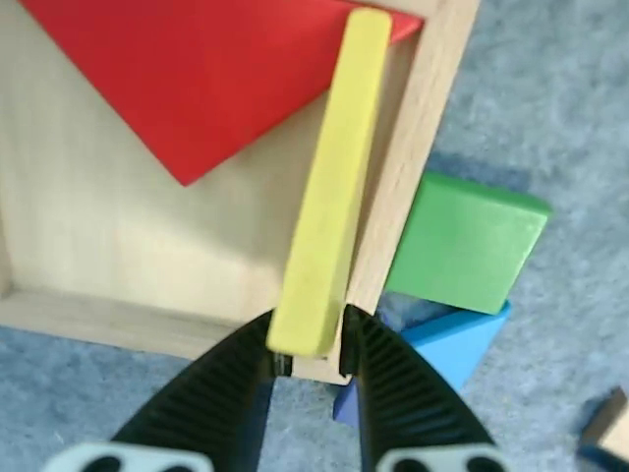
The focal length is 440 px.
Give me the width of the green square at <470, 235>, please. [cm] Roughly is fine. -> I'd say 3 centimeters.
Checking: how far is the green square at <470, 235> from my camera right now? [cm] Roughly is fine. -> It's 12 centimeters away.
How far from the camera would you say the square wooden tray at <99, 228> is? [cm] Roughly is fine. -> Estimated at 13 centimeters.
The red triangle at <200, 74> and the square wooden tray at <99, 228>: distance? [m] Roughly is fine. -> The distance is about 0.06 meters.
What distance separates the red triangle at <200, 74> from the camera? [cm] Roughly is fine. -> Depth: 10 centimeters.
